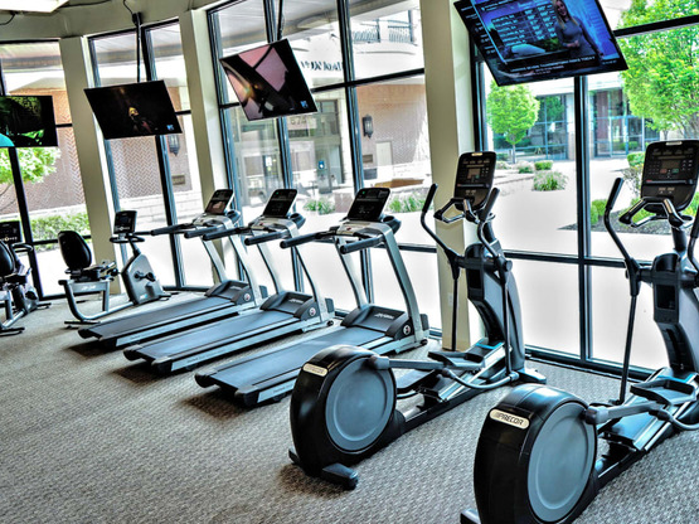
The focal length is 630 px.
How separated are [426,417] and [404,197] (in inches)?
102

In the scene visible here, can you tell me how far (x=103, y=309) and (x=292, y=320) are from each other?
2675 mm

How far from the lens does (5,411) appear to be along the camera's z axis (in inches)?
199

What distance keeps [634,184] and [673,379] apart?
1.54m

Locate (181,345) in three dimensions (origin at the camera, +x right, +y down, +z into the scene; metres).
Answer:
(-1.55, 0.78, 5.94)

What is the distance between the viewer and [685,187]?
3.41m

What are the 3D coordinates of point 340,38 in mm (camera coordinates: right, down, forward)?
(-84, -2170, 6151)

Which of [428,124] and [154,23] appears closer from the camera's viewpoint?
[428,124]

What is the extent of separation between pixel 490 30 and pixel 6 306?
20.9 ft

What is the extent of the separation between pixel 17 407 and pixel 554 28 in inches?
192

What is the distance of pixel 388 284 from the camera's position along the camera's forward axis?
21.6ft

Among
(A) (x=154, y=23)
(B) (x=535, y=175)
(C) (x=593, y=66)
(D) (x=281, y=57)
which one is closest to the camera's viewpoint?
(C) (x=593, y=66)

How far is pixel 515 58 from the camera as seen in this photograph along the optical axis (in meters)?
4.40

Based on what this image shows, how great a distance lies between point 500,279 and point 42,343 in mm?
5076

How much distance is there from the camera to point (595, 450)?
307 cm

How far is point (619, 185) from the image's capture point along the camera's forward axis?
3.42m

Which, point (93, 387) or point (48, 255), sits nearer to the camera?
point (93, 387)

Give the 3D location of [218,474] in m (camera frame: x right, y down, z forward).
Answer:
(-0.78, 1.26, 3.80)

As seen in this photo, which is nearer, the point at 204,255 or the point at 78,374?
the point at 78,374

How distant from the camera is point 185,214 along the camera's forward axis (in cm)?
860

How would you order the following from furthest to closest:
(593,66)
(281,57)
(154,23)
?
(154,23)
(281,57)
(593,66)

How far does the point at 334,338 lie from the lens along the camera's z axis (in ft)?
18.5

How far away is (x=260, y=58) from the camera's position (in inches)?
242
